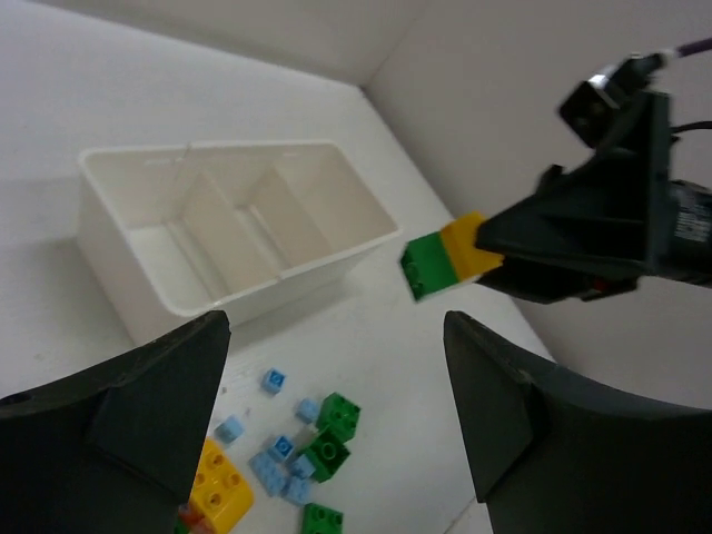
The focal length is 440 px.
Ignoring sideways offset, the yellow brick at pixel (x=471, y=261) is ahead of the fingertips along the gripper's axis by 6.1 centimetres.
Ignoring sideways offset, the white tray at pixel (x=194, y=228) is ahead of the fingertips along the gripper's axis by 21.6 centimetres.
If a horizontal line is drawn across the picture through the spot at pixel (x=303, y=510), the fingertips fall above it.
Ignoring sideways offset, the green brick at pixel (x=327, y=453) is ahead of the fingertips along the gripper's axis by 3.0 centimetres.
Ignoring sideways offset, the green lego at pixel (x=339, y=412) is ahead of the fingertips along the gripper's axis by 6.5 centimetres.
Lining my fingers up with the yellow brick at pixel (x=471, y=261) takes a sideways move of 6.3 centimetres right.
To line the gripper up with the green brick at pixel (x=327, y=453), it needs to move 2.0 centimetres left.
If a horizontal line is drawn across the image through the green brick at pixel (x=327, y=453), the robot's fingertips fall above it.
